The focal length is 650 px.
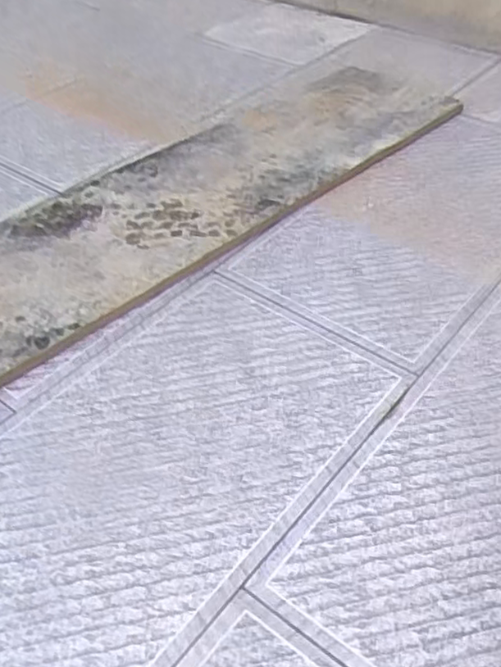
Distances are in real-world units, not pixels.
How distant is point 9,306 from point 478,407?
0.537 m

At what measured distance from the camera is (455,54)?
1.345 meters

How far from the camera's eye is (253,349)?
0.729 metres

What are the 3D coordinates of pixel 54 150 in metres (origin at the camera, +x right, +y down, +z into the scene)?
(-0.309, -0.289, 1.061)

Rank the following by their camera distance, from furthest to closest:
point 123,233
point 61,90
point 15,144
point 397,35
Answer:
point 397,35
point 61,90
point 15,144
point 123,233

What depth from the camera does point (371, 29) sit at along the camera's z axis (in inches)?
56.96

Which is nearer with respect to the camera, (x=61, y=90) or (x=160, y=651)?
(x=160, y=651)

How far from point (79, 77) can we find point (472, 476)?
1028 millimetres

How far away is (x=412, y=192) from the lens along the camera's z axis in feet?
3.142

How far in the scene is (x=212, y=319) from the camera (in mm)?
769

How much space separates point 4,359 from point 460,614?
0.513 meters

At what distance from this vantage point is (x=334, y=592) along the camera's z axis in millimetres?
525

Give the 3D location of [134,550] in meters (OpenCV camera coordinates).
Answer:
(-0.099, 0.186, 0.560)

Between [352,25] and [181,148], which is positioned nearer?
[181,148]

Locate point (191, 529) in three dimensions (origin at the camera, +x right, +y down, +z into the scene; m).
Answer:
(-0.052, 0.173, 0.573)

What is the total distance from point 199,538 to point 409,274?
435 mm

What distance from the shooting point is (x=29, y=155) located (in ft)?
3.460

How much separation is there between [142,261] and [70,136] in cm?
38.7

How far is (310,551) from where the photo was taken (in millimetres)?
552

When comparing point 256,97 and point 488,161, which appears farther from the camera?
point 256,97

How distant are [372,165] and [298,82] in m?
0.329

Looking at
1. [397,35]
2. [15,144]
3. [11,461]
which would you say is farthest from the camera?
[397,35]

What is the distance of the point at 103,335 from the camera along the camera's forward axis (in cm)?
74.9
